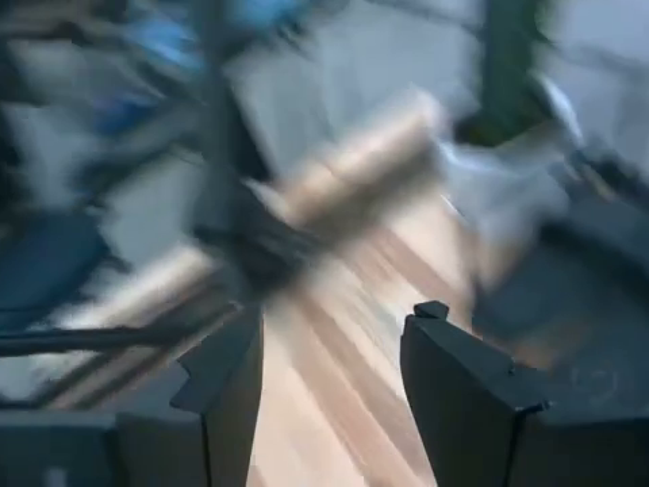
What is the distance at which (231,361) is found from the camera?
7.3cm

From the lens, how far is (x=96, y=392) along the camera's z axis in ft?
1.76

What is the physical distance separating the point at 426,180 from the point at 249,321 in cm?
57.3

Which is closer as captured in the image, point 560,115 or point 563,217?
point 563,217

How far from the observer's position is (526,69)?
0.44m

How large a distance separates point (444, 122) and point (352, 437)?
35.0 cm

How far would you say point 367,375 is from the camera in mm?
481

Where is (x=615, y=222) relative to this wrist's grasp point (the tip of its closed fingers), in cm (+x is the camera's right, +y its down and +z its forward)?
(25.1, -3.7, 29.2)

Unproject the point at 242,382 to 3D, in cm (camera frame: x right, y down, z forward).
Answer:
(-1.5, 2.5, 7.8)

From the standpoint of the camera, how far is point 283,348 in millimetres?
528

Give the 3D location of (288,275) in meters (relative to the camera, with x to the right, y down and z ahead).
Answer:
(-0.050, 0.043, 0.592)

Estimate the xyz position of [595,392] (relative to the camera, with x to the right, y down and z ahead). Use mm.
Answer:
(208, 115, 353)

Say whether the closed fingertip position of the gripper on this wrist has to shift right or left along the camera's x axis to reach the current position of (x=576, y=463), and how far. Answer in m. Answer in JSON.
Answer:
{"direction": "right", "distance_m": 0.027}

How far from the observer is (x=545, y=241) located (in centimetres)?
44.1

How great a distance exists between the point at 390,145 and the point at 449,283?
0.26 metres

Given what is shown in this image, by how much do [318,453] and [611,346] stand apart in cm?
28.0

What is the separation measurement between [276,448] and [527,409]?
0.45m

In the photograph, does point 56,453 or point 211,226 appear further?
point 211,226

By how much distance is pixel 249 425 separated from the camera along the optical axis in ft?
0.28

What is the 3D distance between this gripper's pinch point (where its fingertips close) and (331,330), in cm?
42.5

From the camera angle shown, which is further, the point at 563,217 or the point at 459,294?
the point at 459,294

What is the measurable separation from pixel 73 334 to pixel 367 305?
0.34m

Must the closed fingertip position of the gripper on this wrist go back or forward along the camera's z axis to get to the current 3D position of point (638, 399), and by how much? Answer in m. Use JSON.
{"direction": "forward", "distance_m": 0.235}

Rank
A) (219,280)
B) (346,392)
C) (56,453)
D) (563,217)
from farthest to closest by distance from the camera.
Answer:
1. (219,280)
2. (346,392)
3. (563,217)
4. (56,453)

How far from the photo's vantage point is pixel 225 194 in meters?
0.49

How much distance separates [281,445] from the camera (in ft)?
1.50

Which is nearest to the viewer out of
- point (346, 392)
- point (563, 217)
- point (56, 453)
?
point (56, 453)
